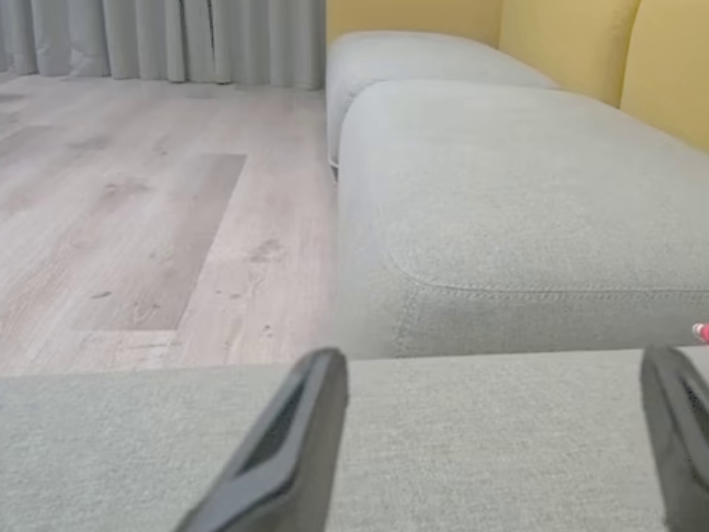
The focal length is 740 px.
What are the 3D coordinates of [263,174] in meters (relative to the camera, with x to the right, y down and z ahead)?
(-0.242, -0.254, 2.172)

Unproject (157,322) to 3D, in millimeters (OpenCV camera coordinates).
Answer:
(-315, 95, 1285)

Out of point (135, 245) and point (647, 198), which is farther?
point (135, 245)

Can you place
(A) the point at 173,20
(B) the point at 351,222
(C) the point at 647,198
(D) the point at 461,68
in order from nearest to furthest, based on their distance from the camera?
(C) the point at 647,198 < (B) the point at 351,222 < (D) the point at 461,68 < (A) the point at 173,20

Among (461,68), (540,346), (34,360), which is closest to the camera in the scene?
(540,346)

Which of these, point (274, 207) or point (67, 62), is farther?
point (67, 62)

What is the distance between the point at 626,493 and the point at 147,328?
1085 mm

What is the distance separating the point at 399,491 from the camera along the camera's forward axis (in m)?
0.290

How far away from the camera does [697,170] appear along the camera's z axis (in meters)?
0.907

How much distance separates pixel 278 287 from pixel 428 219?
750 mm

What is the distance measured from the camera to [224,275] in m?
1.473

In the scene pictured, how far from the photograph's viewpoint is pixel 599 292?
615 mm

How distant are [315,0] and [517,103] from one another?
96.81 inches

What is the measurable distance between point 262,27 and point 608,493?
3.491m

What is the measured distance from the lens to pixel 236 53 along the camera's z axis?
3563mm

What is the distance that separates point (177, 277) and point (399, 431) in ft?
3.893

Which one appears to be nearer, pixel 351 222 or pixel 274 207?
pixel 351 222

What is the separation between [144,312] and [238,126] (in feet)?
4.973

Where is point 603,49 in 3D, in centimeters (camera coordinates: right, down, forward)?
(56.7, -49.7, 164.4)

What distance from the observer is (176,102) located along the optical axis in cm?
310.0

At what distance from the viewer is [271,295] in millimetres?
1396

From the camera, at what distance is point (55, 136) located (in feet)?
8.111

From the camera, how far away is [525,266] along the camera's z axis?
0.630 meters
